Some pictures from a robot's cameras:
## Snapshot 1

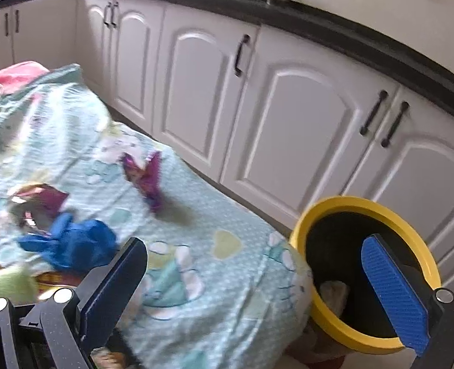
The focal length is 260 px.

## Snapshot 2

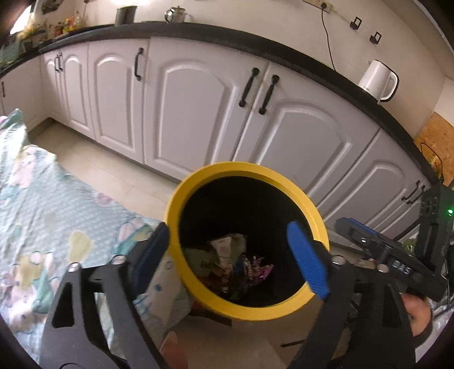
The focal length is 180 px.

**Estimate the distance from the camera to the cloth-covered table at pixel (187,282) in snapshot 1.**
About 22 cm.

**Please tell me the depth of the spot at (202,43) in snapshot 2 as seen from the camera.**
About 38 cm.

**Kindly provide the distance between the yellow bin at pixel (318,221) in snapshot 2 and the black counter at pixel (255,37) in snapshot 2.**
About 45 cm.

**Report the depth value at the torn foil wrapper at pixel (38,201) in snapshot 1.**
About 22 cm.

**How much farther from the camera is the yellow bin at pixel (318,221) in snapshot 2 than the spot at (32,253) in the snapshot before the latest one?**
9 cm.

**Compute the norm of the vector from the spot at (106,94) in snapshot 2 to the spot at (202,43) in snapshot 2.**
About 50 cm.

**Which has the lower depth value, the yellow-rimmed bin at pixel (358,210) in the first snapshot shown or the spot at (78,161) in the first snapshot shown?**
The spot at (78,161) in the first snapshot shown.

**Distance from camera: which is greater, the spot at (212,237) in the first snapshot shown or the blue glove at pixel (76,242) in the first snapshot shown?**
The spot at (212,237) in the first snapshot shown.

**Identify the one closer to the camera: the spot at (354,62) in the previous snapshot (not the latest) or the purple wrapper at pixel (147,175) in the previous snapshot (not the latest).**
The purple wrapper at pixel (147,175) in the previous snapshot (not the latest).

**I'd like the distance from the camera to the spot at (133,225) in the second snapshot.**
About 16 cm.

